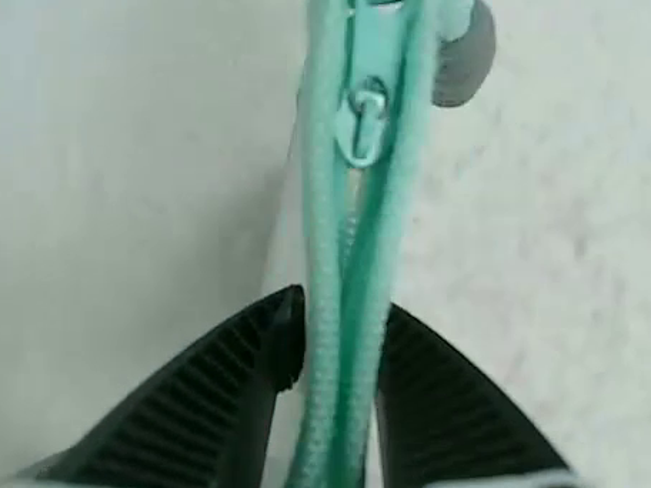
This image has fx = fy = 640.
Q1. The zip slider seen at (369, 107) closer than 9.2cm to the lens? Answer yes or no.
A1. No

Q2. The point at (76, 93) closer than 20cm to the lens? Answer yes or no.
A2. No

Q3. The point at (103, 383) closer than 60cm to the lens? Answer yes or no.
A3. Yes

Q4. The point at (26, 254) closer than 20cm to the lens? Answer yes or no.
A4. No

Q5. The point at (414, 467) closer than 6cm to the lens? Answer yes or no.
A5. No

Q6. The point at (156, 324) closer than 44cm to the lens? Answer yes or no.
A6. Yes

